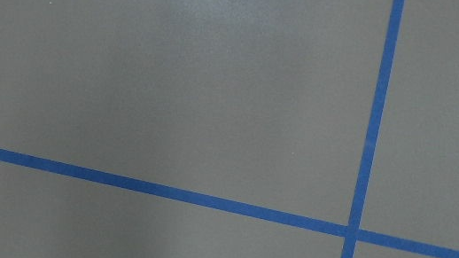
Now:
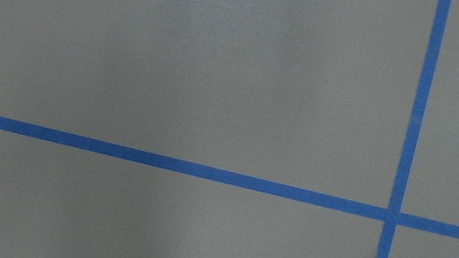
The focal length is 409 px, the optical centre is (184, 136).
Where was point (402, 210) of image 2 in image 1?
[361, 227]
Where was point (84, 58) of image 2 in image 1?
[70, 93]
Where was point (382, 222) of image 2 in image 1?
[343, 239]
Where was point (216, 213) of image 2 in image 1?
[192, 232]
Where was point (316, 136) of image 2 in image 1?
[282, 160]
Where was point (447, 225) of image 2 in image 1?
[402, 240]
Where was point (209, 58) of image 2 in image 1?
[184, 92]
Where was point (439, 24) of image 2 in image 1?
[387, 59]
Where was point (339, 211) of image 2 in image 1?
[304, 229]
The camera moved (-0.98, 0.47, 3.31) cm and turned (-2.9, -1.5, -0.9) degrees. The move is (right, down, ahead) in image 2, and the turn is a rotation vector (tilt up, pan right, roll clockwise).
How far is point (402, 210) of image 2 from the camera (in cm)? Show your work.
Match in image 1: (361, 227)
Lens distortion: small
Without the rotation = (361, 227) rotated by (2.9, 1.5, 0.9) degrees = (371, 209)
Shift in x = 371 - 402 = -31 px
Pixels from centre = 371 - 184 = 187 px
Depth = (focal length · move right - pixels from centre · move ahead) / shift = (409 · (-0.98) - 187 · 3.31) / (-31) = (-400.82 - 618.97) / (-31) = -1019.79 / (-31) = 32.9 cm
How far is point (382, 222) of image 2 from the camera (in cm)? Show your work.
Match in image 1: (343, 239)
Lens distortion: small
Without the rotation = (343, 239) rotated by (2.9, 1.5, 0.9) degrees = (352, 221)
Shift in x = 352 - 382 = -30 px
Pixels from centre = 352 - 184 = 168 px
Depth = (focal length · move right - pixels from centre · move ahead) / shift = (409 · (-0.98) - 168 · 3.31) / (-30) = (-400.82 - 556.08) / (-30) = -956.9 / (-30) = 31.9 cm
